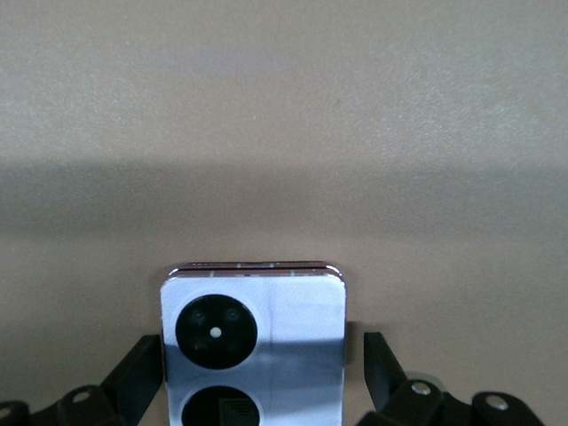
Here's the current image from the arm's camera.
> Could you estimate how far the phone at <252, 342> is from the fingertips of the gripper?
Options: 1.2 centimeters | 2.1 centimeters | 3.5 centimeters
3.5 centimeters
